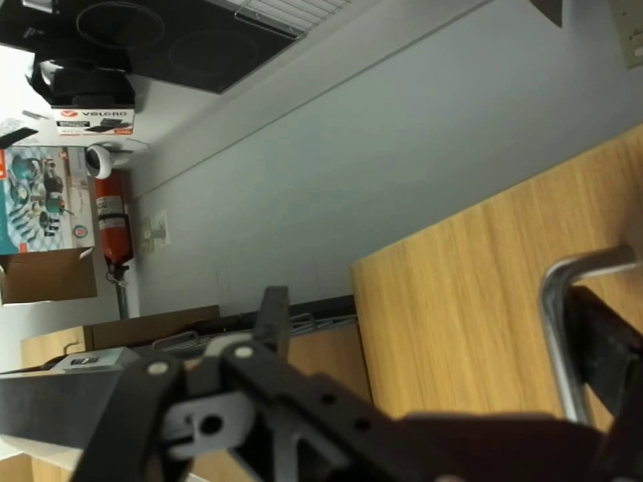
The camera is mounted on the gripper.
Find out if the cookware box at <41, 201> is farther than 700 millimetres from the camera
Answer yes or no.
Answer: yes
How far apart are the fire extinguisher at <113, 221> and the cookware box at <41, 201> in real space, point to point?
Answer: 302 millimetres
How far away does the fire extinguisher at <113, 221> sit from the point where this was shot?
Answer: 1621 millimetres
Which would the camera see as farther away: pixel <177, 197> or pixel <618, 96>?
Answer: pixel <177, 197>
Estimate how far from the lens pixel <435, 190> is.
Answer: 915 millimetres
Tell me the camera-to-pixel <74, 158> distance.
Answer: 1391 millimetres
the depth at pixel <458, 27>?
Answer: 856 millimetres
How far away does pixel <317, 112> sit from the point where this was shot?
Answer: 1077 millimetres
